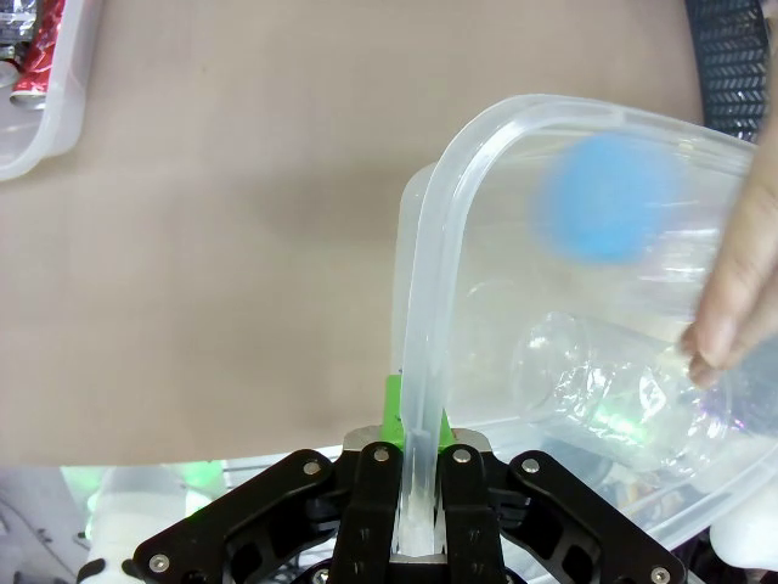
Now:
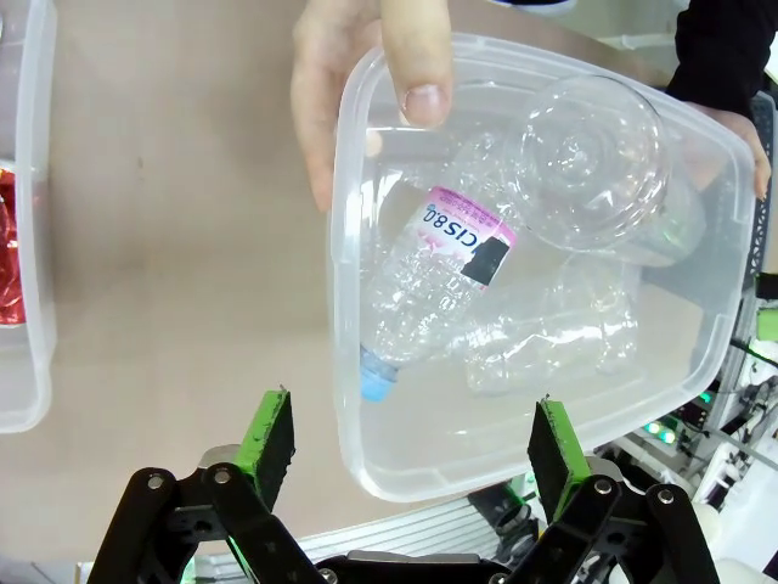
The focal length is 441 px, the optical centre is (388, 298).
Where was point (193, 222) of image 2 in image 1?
[244, 21]
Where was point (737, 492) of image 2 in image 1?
out of view
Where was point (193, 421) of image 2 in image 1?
[218, 248]
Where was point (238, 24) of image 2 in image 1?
out of view
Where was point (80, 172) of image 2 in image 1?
out of view
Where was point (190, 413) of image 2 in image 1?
[215, 236]
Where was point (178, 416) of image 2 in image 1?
[200, 240]
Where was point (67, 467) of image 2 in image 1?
[61, 314]
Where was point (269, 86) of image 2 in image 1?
out of view
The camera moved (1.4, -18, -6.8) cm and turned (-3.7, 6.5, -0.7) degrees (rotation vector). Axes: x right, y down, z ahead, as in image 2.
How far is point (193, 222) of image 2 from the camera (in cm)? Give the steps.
Same point in image 1: (244, 21)
Lens distortion: too large to triangulate
Estimated depth ≈ 33.1 cm
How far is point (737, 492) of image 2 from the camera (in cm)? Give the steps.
Same point in image 1: out of view, so can't triangulate
Estimated depth ≈ 129.3 cm
